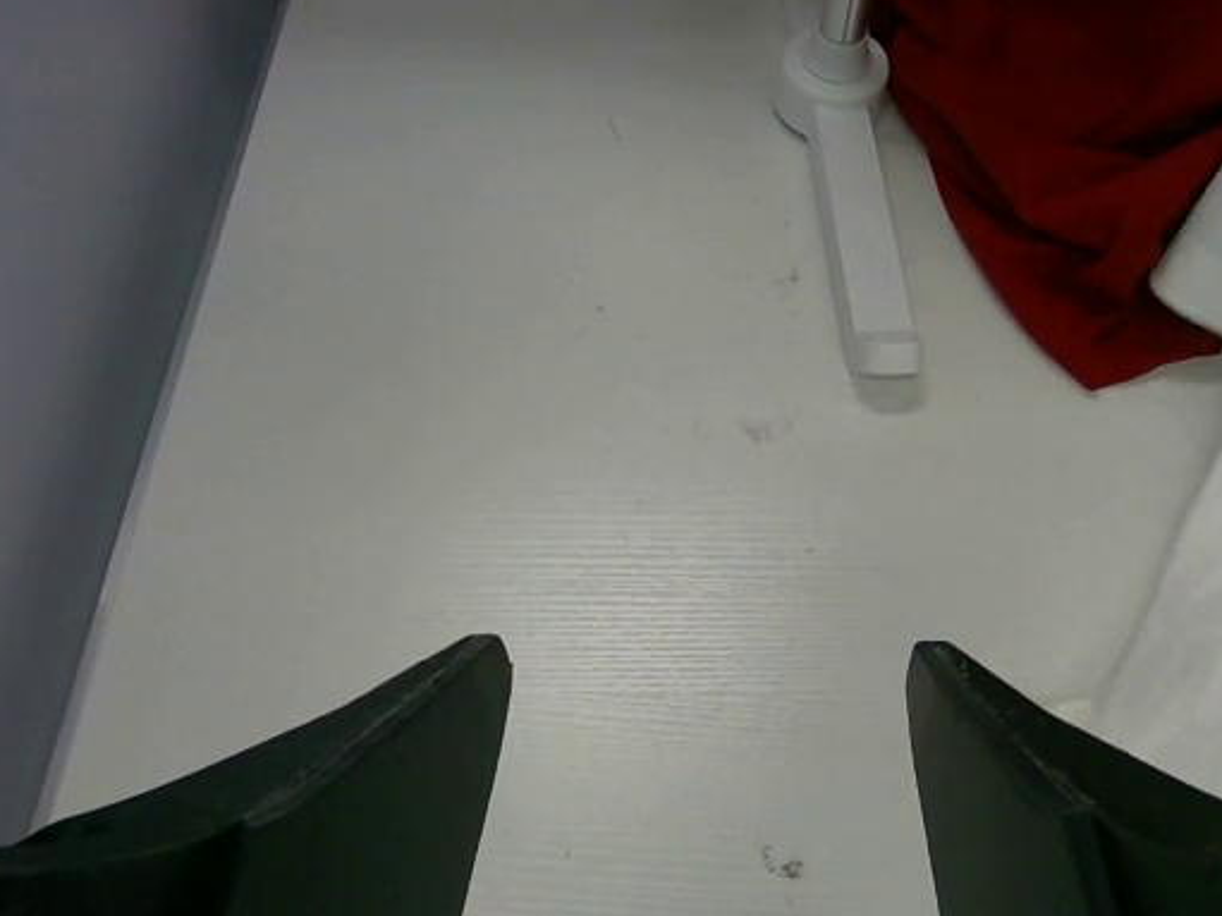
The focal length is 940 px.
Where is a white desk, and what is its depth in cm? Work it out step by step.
Pixel: (532, 441)
Edges: (169, 405), (1094, 686)
Size in the image = √((1094 − 169)² + (686 − 405)²) = 967 px
Real size ≈ 42.8 cm
Distance from the camera = focal length × real size ÷ size in the image = 940 × 42.8 ÷ 967 = 41.6 cm
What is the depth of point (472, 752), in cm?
13.4
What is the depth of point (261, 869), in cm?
7.4
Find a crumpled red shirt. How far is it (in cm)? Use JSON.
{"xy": [1106, 154], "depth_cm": 42.1}
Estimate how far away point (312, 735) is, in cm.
10.1
